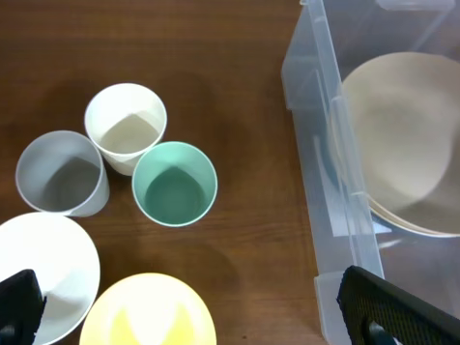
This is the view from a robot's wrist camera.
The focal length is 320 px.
- Does the green cup near <175, 175> lie closer than 100 mm to the tips of the claw? (yes/no)
- No
- Is the white cup near <126, 119> on the gripper's right or left side?
- Left
- If the hand keeps moving straight where it points, how far until the fingertips are level with the white cup near <126, 119> in millimeters?
- 273 mm
